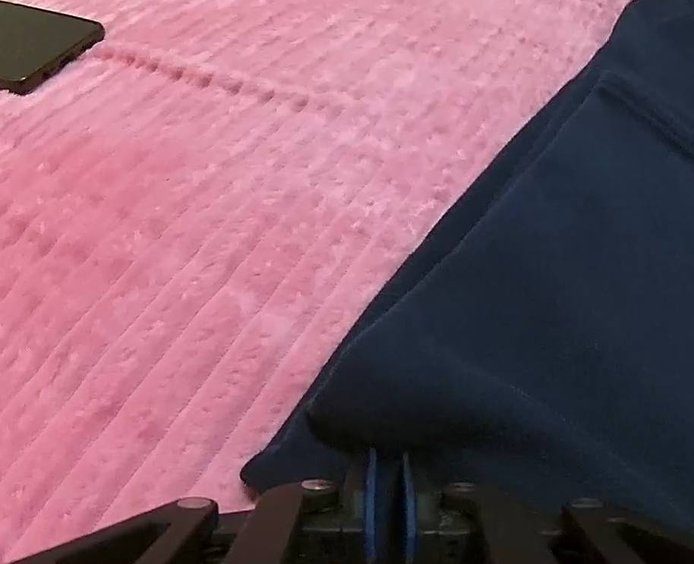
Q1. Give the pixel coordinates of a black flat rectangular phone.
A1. (6, 43)

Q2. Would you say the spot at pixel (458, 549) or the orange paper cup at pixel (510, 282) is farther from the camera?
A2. The camera can't see the orange paper cup from here.

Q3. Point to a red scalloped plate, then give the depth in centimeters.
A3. I can't spot any red scalloped plate.

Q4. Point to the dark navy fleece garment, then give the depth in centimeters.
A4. (666, 296), 21.7 cm

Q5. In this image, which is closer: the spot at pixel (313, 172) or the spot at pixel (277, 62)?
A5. The spot at pixel (313, 172)

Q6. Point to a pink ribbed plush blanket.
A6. (96, 266)

